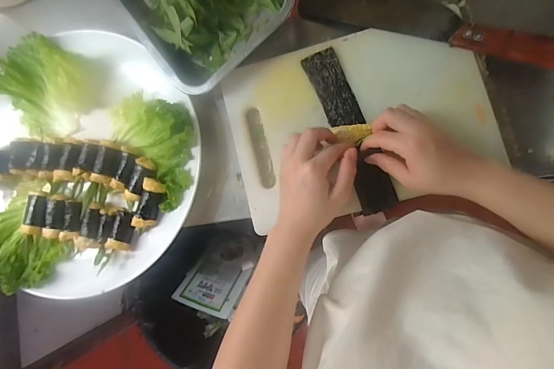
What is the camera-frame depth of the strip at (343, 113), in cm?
43.5
